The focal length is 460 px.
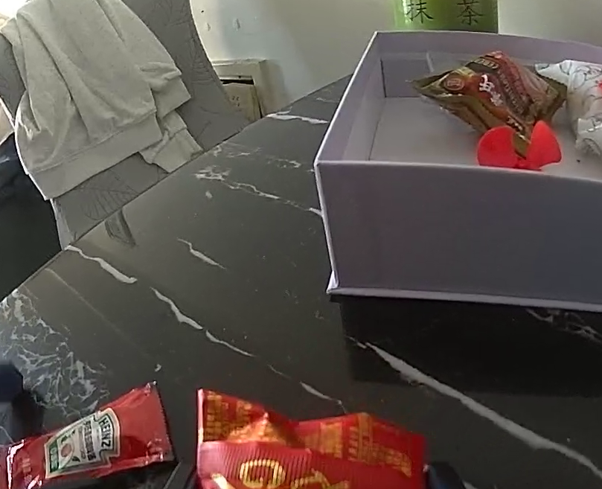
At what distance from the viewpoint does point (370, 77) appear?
0.275 meters

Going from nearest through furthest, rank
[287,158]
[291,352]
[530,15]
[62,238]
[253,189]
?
[291,352], [253,189], [287,158], [530,15], [62,238]

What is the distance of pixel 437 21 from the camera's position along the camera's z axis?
30.3 centimetres

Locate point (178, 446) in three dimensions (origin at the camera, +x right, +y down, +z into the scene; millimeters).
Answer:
(-42, 66, 139)

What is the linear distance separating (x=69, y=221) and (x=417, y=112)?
0.650 m

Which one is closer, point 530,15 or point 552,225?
point 552,225

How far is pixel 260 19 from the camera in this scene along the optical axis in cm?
84.9

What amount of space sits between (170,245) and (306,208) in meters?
0.075

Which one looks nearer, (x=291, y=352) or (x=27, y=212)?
(x=291, y=352)

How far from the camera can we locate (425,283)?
0.554ft

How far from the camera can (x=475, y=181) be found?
0.446 ft

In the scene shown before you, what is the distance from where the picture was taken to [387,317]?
0.169 meters

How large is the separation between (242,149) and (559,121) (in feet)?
0.720

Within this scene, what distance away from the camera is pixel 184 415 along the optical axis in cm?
14.9

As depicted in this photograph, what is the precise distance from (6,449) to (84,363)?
0.172 ft

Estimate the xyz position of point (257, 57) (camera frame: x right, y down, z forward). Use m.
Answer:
(-0.093, -0.403, 0.919)

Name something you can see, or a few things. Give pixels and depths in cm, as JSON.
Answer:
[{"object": "white open box", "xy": [555, 260], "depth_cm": 14.6}, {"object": "draped cloth", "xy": [87, 88], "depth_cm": 73.1}]

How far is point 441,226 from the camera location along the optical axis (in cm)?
15.1
